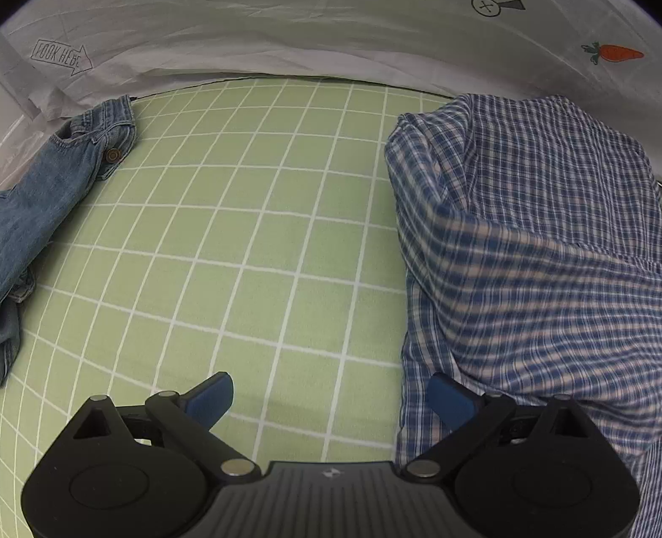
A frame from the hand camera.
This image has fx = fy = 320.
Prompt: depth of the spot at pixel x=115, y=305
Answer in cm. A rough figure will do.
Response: 20 cm

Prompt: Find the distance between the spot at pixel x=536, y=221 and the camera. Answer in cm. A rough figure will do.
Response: 21 cm

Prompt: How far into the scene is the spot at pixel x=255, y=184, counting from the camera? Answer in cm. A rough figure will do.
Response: 25 cm

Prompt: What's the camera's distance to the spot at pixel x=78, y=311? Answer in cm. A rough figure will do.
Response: 20 cm

